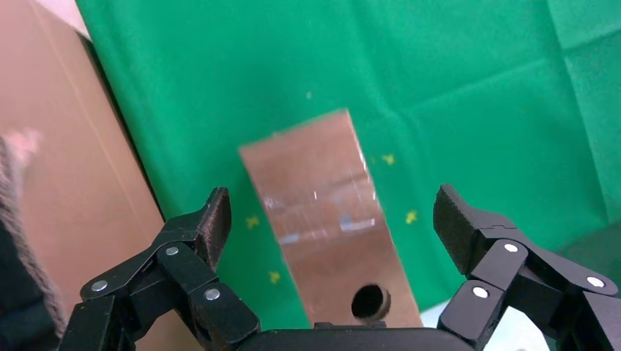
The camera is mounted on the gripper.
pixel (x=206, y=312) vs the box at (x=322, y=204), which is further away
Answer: box at (x=322, y=204)
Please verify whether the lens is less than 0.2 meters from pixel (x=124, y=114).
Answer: No.
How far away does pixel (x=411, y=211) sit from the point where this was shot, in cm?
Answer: 39.5
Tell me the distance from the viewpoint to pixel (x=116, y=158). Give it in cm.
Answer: 29.1
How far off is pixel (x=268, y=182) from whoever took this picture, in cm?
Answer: 13.4
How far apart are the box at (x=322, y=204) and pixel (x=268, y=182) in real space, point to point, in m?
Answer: 0.025
